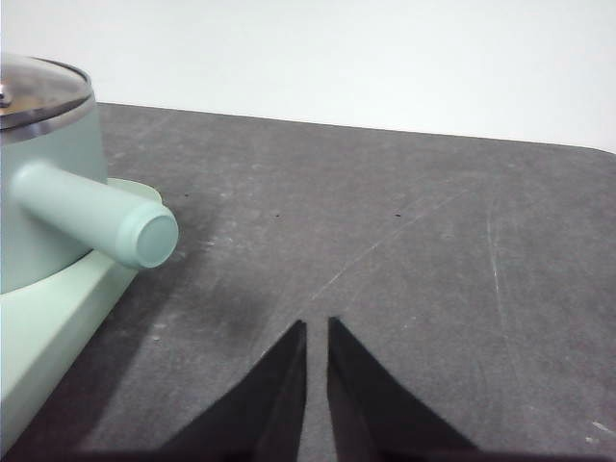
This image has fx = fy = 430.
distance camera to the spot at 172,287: 0.333 m
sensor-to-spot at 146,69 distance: 0.688 m
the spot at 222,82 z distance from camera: 0.690 m
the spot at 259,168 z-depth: 0.536 m
